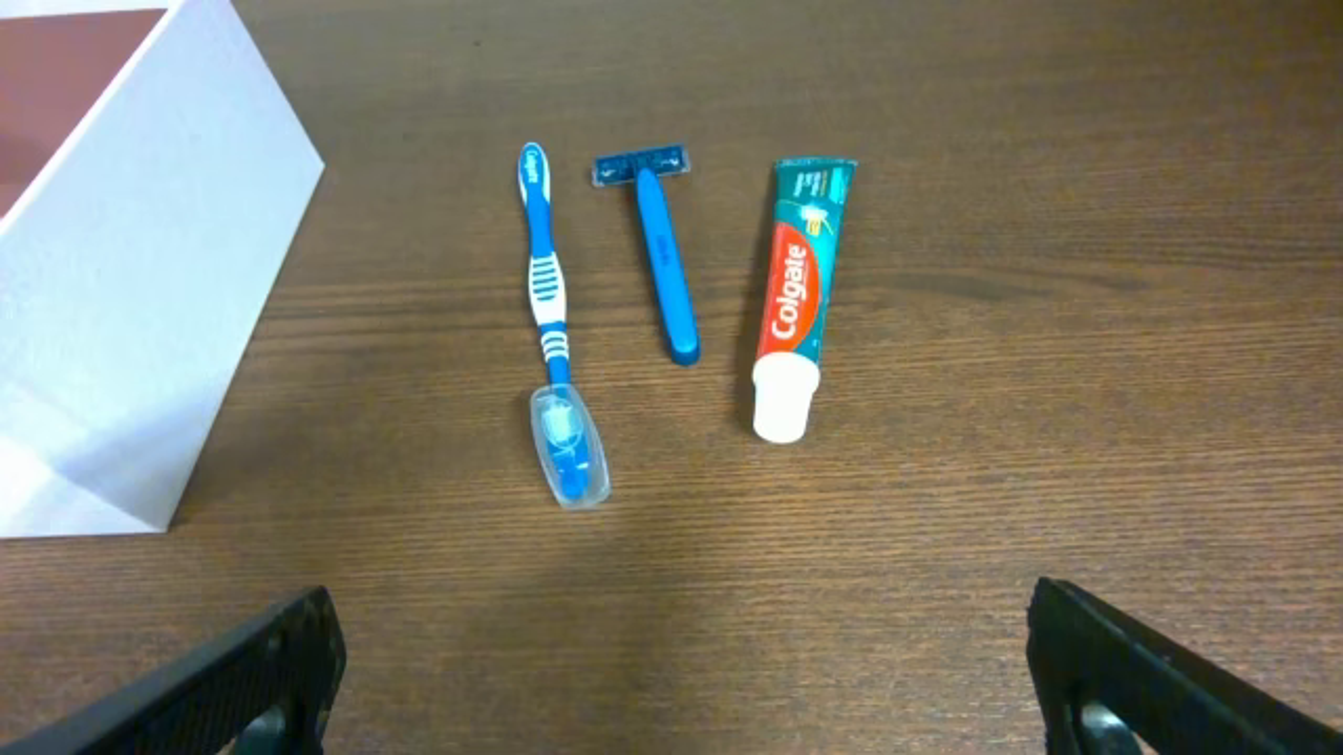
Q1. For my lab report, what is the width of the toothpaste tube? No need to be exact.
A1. Something like 2 cm.

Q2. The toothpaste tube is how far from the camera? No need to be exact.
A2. The camera is 28 cm from the toothpaste tube.

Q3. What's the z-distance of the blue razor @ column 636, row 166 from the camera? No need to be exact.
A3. I'd say 30 cm.

